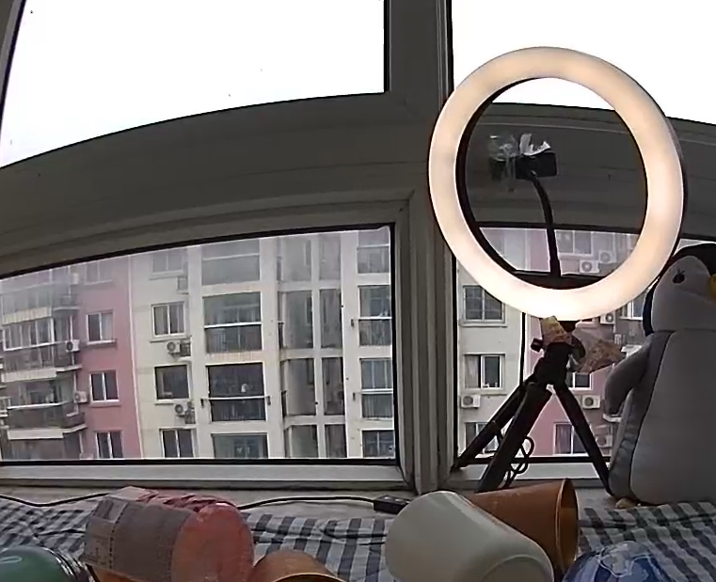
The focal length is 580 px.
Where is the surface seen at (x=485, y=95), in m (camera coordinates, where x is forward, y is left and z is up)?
(0.516, -0.111, 0.188)

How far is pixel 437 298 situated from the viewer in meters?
0.64

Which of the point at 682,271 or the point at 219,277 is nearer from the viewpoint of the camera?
the point at 682,271

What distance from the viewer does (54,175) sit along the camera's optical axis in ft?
2.30

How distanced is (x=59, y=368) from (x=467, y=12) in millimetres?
722

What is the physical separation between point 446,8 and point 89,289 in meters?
0.58

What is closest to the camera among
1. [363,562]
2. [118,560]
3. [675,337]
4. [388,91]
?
[118,560]

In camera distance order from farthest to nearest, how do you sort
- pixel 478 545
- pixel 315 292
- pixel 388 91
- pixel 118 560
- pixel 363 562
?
pixel 315 292, pixel 388 91, pixel 363 562, pixel 118 560, pixel 478 545

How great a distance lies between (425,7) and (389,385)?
0.47 metres

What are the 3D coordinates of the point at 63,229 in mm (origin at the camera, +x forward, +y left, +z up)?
(693, 381, 102)

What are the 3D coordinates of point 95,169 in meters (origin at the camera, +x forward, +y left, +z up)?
(0.689, 0.334, 0.174)

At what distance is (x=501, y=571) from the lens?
0.27 meters

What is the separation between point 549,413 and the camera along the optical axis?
24.58 inches

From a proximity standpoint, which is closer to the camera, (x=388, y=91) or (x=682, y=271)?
(x=682, y=271)

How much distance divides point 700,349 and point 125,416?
0.71m

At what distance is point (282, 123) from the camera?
65.3 centimetres

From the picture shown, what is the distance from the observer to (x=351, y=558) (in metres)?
0.42

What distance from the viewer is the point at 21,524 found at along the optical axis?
0.50 metres

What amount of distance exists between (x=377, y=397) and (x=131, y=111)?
1.660ft

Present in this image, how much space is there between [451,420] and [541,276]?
20.7cm

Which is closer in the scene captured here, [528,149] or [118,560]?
[118,560]

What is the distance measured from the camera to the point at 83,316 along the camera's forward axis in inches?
29.76

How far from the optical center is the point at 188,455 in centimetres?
73.2
